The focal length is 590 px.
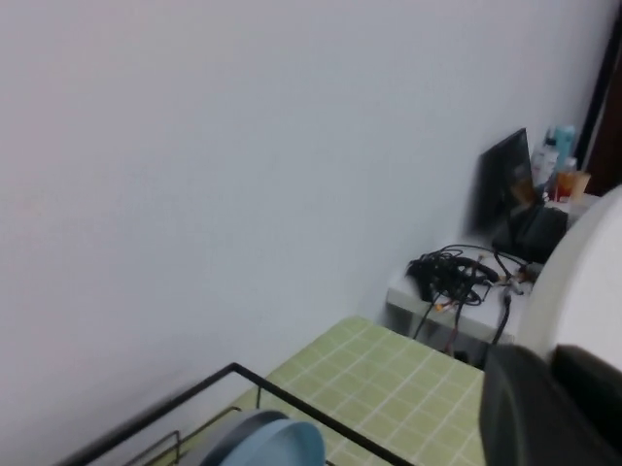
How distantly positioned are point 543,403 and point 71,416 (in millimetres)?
496

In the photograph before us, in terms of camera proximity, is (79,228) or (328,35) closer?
(79,228)

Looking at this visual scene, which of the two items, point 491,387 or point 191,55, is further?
point 191,55

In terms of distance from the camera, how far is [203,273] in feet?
1.89

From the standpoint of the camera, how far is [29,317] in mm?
427

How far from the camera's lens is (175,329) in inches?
22.64

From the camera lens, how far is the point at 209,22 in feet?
1.52

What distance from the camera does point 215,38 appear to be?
0.47 m

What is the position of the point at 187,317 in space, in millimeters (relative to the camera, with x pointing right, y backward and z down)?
(-119, -583, 71)

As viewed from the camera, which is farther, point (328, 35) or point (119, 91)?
point (328, 35)

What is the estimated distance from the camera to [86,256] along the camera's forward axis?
44.8 centimetres

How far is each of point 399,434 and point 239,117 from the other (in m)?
0.43

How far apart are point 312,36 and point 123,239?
27.3 centimetres

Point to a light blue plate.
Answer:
(267, 443)

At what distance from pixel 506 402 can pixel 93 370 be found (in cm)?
46.3

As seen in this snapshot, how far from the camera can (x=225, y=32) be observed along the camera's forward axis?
0.48 metres

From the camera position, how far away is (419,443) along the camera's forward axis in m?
0.71

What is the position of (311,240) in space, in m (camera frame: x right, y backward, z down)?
(0.005, -0.729, -0.007)
